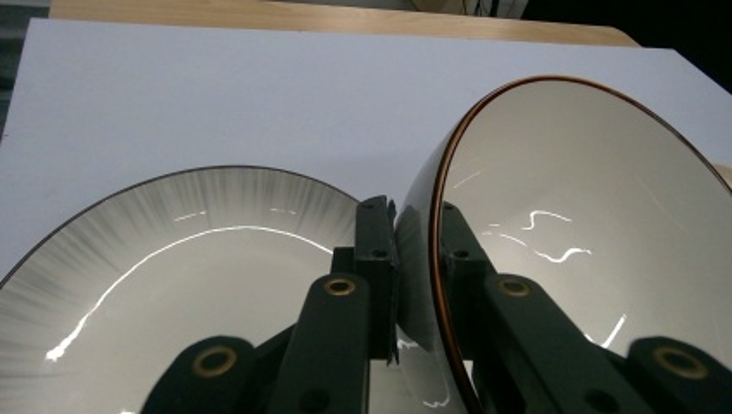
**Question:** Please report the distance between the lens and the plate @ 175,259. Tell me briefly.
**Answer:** Depth: 18.8 centimeters.

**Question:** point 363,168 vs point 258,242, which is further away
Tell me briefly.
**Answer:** Point 363,168 is farther.

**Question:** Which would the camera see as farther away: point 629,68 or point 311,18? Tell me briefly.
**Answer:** I think point 629,68.

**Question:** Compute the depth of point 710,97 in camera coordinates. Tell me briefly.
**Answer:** Estimated at 49.8 centimeters.

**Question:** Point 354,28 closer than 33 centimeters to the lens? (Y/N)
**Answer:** N

